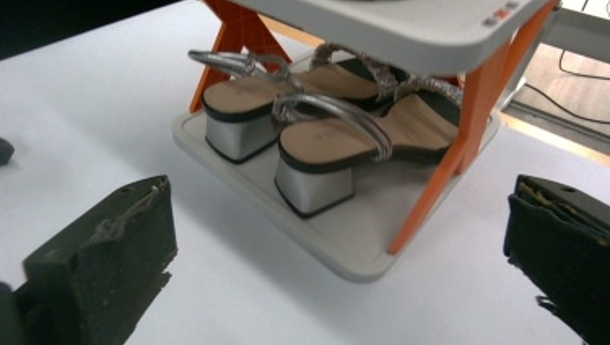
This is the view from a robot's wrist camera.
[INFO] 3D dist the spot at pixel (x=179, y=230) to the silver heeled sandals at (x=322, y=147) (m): 0.126
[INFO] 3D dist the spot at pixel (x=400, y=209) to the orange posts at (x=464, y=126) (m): 0.095
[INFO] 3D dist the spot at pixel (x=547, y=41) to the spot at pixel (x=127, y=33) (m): 1.580
